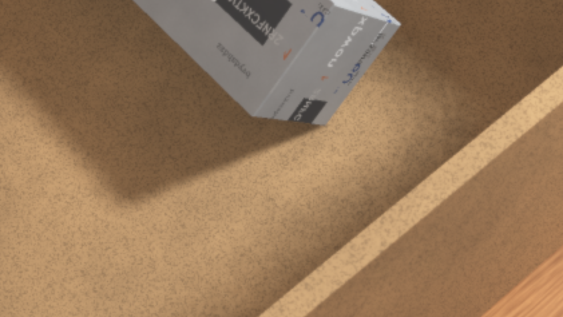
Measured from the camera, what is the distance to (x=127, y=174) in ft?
2.090

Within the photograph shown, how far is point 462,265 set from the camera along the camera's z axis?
0.505m

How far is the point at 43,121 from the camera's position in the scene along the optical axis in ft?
2.155

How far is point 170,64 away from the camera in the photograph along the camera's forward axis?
0.669 metres

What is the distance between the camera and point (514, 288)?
1.952ft

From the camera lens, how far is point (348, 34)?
59.0 centimetres

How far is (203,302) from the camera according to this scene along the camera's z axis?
0.599 m

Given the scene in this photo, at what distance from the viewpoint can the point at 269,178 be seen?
0.630 meters

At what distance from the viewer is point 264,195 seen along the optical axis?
0.626 m
